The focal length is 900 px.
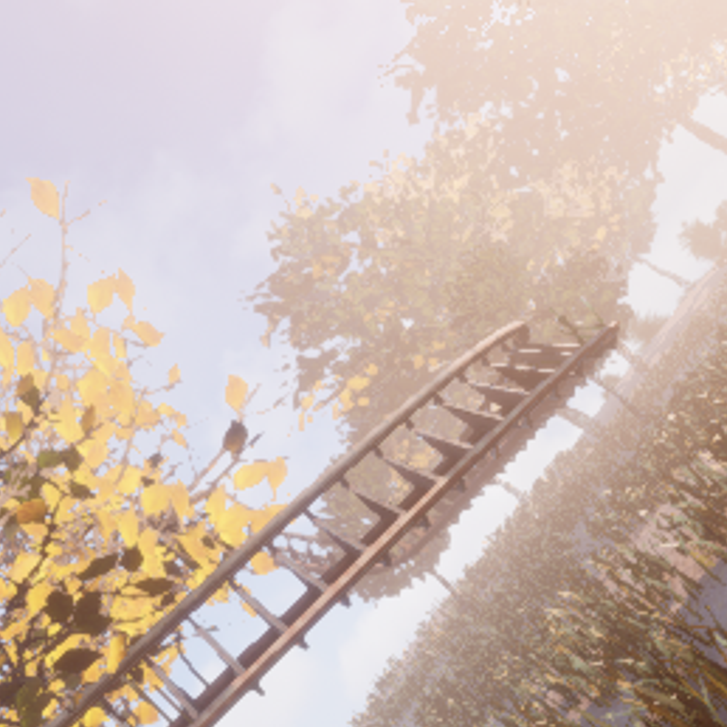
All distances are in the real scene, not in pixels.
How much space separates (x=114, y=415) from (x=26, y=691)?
4.60 metres

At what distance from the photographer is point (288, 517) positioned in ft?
51.2

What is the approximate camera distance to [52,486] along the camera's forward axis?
12.3 metres

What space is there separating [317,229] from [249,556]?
50.0 m

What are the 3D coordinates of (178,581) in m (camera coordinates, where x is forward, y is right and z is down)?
(16.38, -3.25, 4.02)

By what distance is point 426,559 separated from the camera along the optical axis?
2245 inches

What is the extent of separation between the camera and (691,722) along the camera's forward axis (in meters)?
9.11

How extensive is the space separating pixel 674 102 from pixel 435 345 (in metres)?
33.0

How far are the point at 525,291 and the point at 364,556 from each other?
3016 centimetres

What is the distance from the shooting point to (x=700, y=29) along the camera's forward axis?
6066 centimetres

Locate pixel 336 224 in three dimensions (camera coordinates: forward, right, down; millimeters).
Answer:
(62341, -1450, -9042)

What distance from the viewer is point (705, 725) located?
8903 millimetres

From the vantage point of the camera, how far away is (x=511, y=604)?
38937 millimetres

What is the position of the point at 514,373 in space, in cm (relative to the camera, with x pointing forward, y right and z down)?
(1842, 318, 28)

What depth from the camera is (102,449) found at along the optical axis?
15232mm

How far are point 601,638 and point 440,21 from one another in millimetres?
62886

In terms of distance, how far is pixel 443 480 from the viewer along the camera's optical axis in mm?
14914
